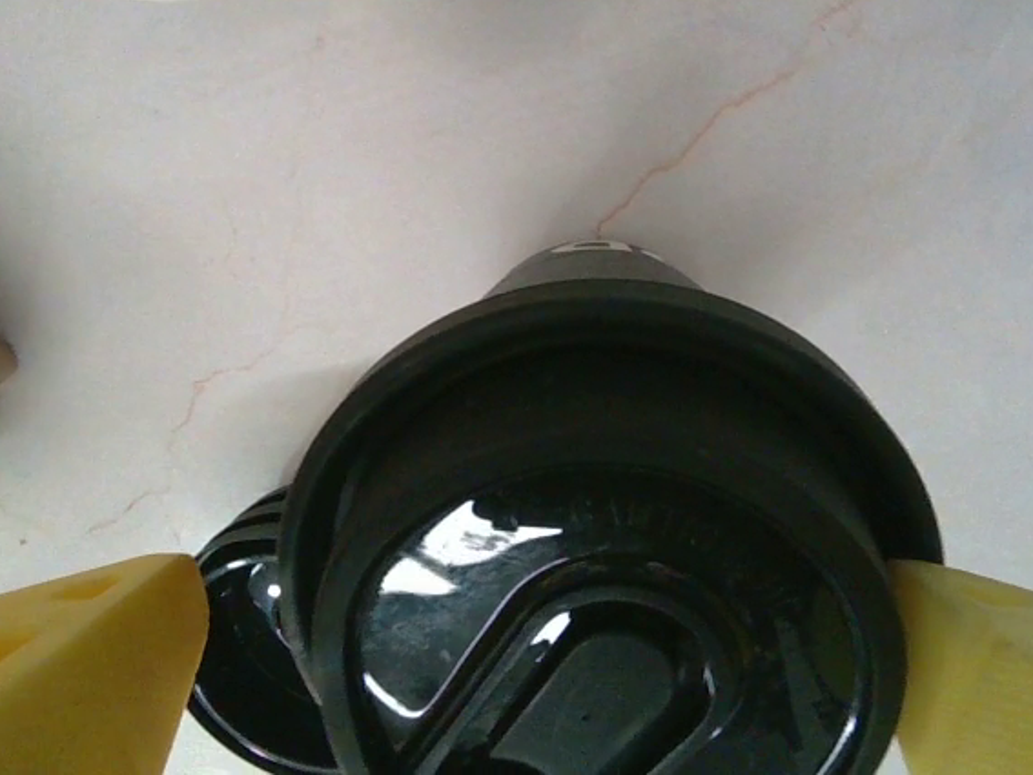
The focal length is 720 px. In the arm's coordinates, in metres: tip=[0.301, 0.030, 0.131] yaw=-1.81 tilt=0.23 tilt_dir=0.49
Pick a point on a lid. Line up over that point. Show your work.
Lid: pixel (603, 538)
Going straight down, the gripper lands at: (537, 593)
Gap right in the image ≈ 0.009 m
Gap up in the image ≈ 0.014 m
Image right, in the arm's axes = (cos(yaw), sin(yaw)) = (cos(-1.81), sin(-1.81)) = (-0.237, -0.972)
Image up, in the arm's axes = (-sin(yaw), cos(yaw)) = (0.972, -0.237)
Move = gap right × image right + gap up × image up = 0.009 × (-0.237, -0.972) + 0.014 × (0.972, -0.237) = (0.011, -0.012) m
Goal = tip + move = (0.301, 0.030) + (0.011, -0.012) = (0.312, 0.018) m
Distance to move = √(0.011² + (-0.012)²) = 0.016 m
Lined up already (within 0.02 m)? 0.016 < 0.02, so yes
